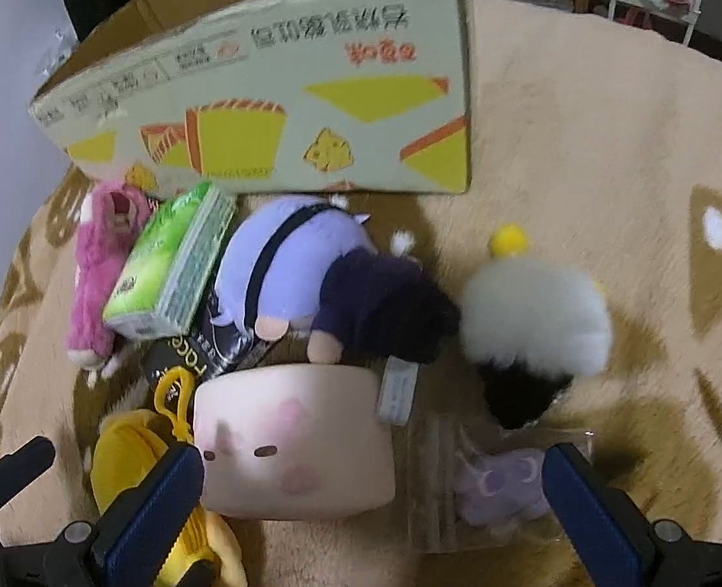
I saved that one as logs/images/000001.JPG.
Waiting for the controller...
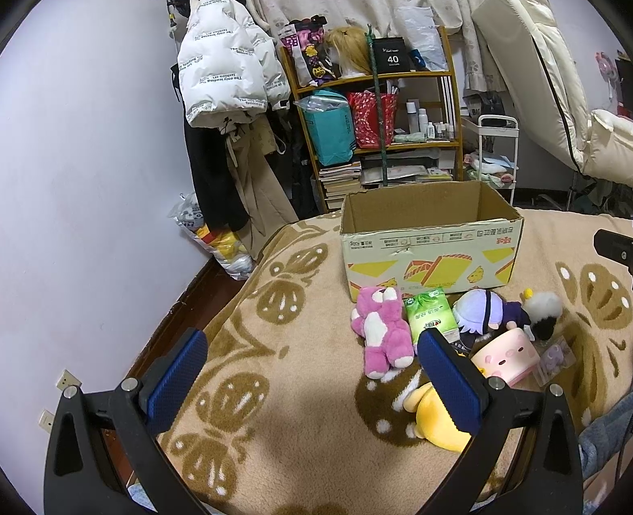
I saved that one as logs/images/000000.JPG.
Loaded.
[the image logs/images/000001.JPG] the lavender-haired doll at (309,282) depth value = 14.9 centimetres
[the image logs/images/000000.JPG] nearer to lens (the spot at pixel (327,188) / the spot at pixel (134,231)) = the spot at pixel (134,231)
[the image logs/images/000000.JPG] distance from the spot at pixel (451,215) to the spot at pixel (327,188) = 80.0 centimetres
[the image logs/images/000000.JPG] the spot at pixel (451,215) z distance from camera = 38.6 centimetres
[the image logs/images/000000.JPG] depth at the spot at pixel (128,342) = 77.3 centimetres
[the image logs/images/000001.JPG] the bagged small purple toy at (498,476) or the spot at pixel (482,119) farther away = the spot at pixel (482,119)
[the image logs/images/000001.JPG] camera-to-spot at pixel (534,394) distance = 13.6 centimetres
